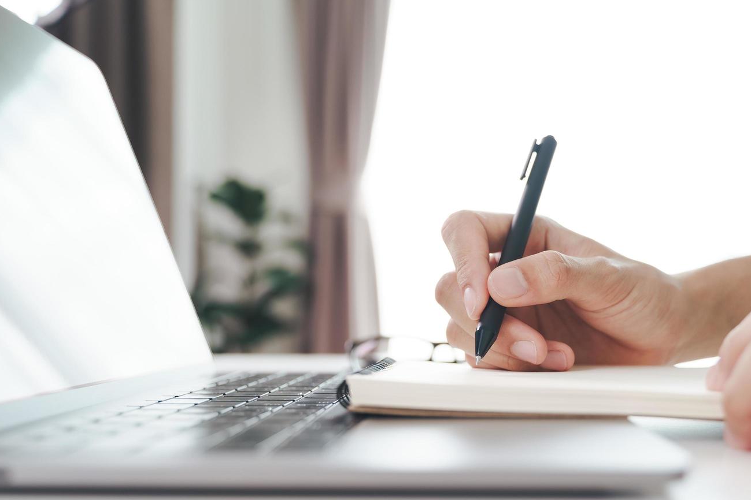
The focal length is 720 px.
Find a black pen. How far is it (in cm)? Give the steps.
Location: (517, 238)
Edges: (476, 364), (549, 135)
Apparent size = √((549 − 476)² + (364 − 135)²) = 240 px
Physical size ≈ 14.2 cm
Depth = focal length × physical size / apparent size = 720 × 14.2 / 240 = 42.6 cm
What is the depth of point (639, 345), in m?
0.472
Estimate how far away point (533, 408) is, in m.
0.271
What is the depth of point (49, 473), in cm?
21.4
